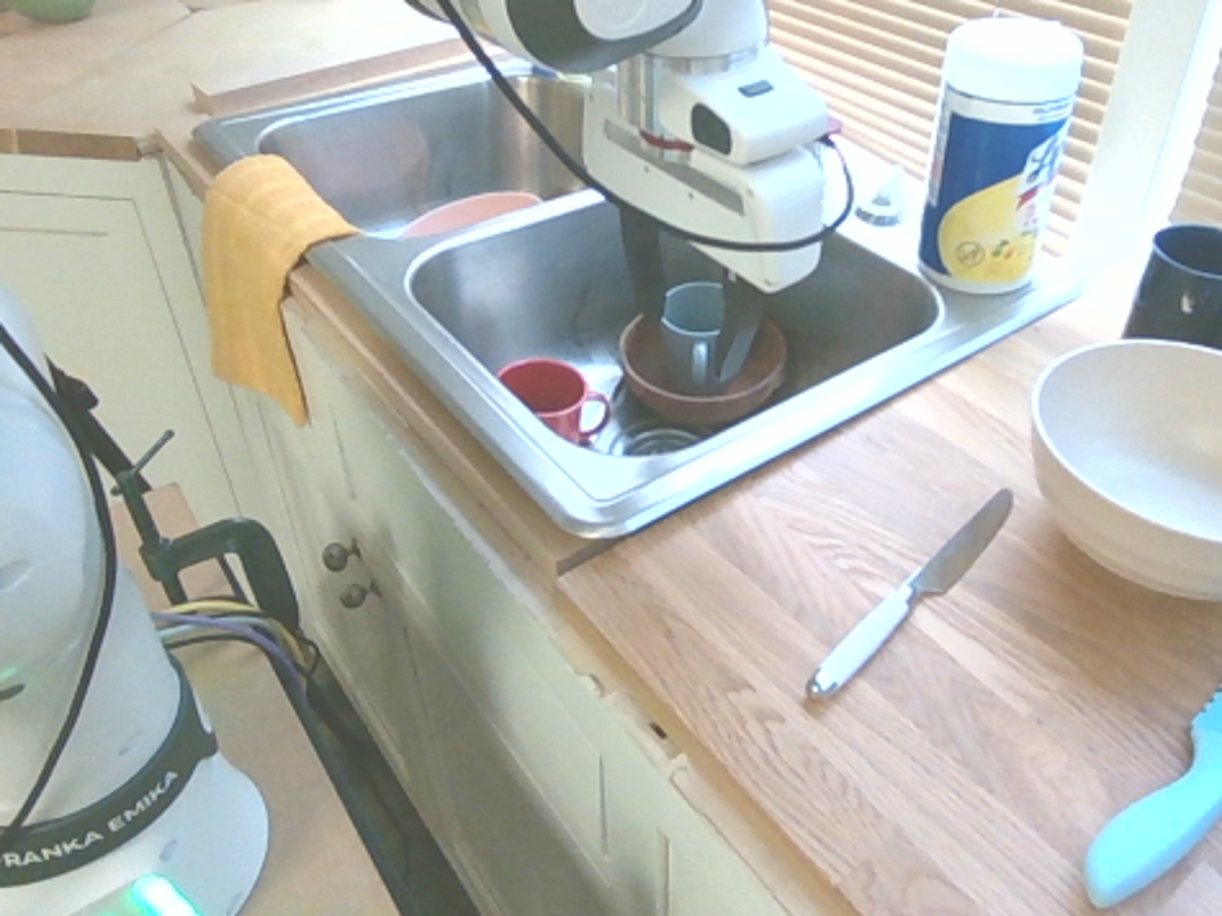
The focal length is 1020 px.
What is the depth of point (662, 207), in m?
0.643
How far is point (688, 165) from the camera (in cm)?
60.7
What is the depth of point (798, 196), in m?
0.555
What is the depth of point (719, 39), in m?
0.541
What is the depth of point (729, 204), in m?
0.584
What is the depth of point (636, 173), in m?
0.654
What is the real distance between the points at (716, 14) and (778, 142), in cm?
7.4
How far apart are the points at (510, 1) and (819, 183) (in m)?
0.196
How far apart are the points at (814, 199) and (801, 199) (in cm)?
1.0
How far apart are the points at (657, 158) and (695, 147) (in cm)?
6.4
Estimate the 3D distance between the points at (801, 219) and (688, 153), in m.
0.080
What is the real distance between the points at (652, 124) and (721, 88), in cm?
4.9
